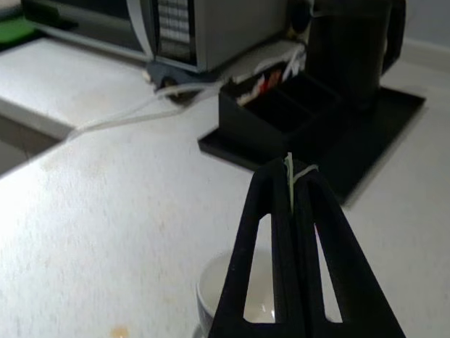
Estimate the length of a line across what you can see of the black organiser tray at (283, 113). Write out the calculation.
Real size ≈ 26.1 cm
Opposite edges: (221, 91), (385, 151)
Apparent size = √((385 − 221)² + (151 − 91)²) = 175 px
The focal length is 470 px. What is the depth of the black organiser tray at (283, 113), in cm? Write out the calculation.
Depth = focal length × real size ÷ apparent size = 470 × 26.1 ÷ 175 = 70.1 cm
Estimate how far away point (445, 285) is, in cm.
51.4
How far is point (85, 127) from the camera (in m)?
0.75
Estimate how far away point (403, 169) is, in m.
0.69
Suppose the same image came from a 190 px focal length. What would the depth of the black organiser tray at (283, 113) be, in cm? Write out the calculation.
Depth = focal length × real size ÷ apparent size = 190 × 26.1 ÷ 175 = 28.3 cm
